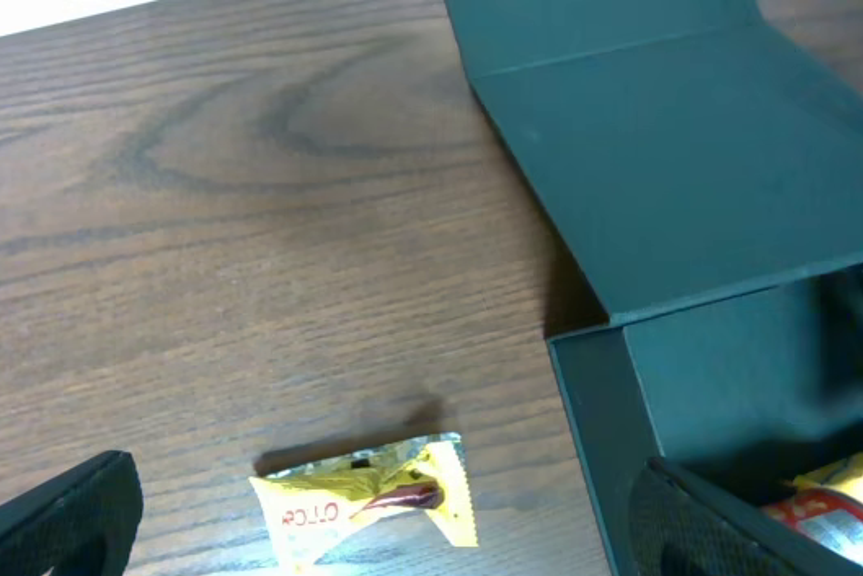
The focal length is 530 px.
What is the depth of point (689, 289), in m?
0.228
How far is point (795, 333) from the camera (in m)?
0.312
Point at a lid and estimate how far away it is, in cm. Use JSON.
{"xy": [708, 155], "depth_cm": 27.2}
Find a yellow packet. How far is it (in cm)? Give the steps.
Location: (328, 496)
Opposite edges: (266, 521), (468, 488)
Span in the image = sqrt((468 - 266)^2 + (521 - 488)^2) = 205 px
Actual span: about 10.3 cm
Distance = focal length * actual span / span in the image = 530 * 10.3 / 205 = 26.6 cm
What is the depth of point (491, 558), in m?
0.286
